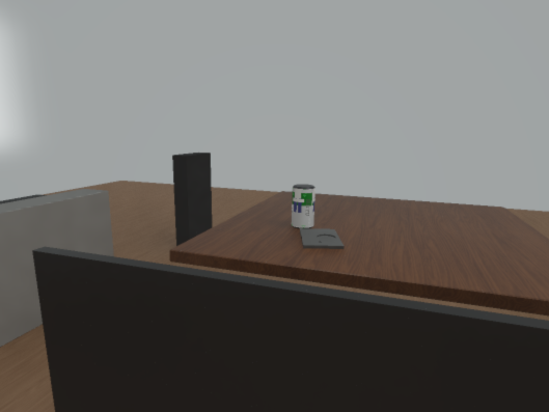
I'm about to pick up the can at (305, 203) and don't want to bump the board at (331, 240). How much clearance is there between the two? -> about 1.9cm
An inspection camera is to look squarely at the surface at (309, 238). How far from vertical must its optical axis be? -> about 0°
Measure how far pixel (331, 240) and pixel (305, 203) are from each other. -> about 15.4cm
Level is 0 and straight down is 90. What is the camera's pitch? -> about 12°
